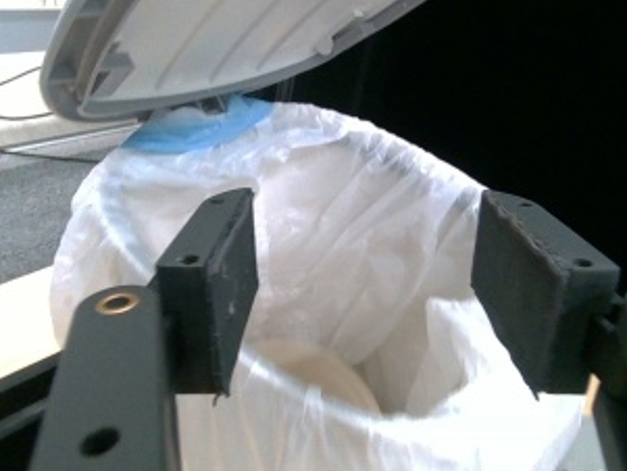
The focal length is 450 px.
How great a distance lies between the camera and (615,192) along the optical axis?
66.5 cm

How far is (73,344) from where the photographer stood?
0.216 feet

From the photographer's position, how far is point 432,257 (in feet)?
0.922

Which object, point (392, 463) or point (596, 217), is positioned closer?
point (392, 463)

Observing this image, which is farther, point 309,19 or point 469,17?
point 469,17

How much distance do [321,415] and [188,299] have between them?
0.073 metres

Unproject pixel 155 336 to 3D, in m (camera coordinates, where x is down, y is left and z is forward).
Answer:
(0.015, 0.023, 0.067)

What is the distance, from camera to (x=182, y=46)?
0.607 feet

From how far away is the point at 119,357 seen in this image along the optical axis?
6.3cm

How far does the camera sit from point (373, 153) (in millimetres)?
286

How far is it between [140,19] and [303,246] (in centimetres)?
19.0

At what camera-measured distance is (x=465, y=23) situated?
2.468 feet

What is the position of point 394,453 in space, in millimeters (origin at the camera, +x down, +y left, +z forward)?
(66, -25, 136)

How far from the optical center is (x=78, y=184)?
155.7 centimetres

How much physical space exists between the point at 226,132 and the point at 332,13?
0.082 m

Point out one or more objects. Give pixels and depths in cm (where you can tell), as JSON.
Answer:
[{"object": "white bowl", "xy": [317, 372]}, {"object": "bag", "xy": [355, 221], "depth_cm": 30.1}]

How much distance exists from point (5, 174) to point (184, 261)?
5.750ft

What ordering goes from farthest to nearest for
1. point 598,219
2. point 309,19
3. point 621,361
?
point 598,219 > point 309,19 > point 621,361
